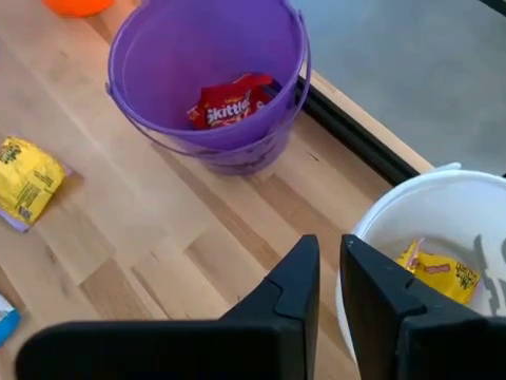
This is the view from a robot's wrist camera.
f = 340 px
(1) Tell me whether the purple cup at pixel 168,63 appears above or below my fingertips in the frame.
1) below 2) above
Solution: 2
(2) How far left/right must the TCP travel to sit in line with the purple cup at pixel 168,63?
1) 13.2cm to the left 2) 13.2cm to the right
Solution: 1
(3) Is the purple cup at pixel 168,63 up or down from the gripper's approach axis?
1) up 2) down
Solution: 1
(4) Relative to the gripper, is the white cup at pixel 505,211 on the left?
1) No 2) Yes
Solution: 1
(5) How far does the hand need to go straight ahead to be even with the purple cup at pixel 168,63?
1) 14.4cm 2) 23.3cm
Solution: 2
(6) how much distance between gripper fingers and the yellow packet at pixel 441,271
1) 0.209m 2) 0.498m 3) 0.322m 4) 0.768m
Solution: 1
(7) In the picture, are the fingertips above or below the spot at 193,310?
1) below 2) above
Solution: 2
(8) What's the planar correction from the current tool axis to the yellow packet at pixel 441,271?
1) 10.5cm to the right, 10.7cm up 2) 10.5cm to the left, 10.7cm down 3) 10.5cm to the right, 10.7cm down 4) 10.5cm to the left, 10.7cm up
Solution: 3
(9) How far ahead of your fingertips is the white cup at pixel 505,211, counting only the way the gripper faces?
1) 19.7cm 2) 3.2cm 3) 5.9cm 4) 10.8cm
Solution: 4
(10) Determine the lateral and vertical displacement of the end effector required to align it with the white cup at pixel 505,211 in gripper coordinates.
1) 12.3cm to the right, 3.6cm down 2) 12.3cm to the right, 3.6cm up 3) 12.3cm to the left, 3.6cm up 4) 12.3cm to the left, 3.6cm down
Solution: 1
